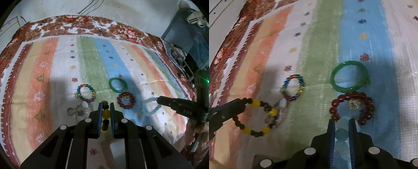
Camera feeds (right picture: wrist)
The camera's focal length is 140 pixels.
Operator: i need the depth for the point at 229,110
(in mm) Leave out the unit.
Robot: 172
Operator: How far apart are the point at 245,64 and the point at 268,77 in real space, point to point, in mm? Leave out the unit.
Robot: 190
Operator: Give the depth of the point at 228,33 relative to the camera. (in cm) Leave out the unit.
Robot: 84.5
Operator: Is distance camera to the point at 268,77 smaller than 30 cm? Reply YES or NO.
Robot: NO.
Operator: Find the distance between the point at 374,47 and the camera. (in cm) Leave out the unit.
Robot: 27.7
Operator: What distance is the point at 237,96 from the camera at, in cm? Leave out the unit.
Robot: 42.8
